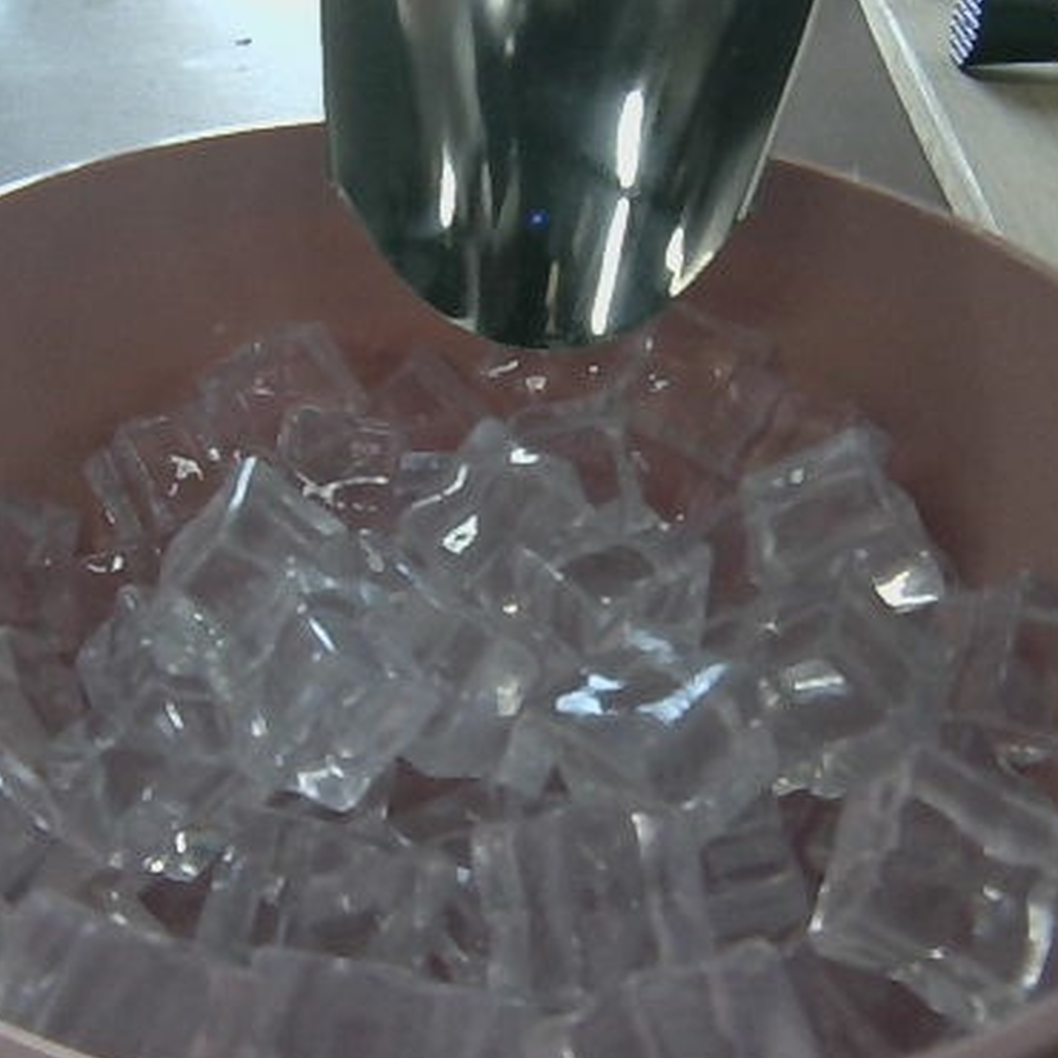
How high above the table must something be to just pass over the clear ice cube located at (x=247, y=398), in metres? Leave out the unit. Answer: 0.059
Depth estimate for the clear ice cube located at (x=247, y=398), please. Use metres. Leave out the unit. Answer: 0.255
